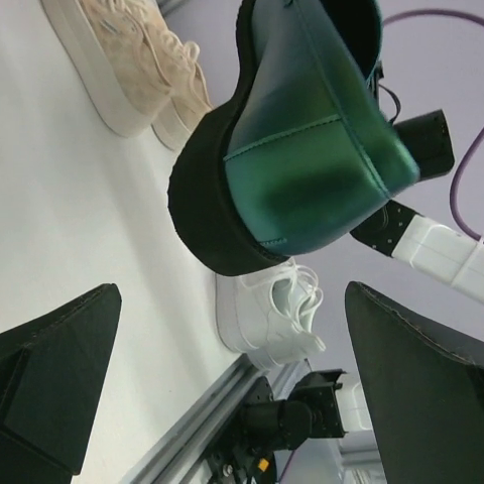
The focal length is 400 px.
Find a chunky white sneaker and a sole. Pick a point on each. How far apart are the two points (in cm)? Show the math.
Chunky white sneaker: pixel (109, 45), depth ≈ 47.5 cm
Sole: pixel (67, 17), depth ≈ 47.1 cm
Offset across the image ≈ 6.0 cm
Depth offset = 47.5 - 47.1 = 0.4 cm
Distance = sqrt(offset across the image^2 + depth offset^2) = sqrt(6.0^2 + 0.4^2) = 6.0 cm
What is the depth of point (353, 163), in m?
0.143
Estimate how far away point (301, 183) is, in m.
0.153
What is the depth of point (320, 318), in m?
0.797
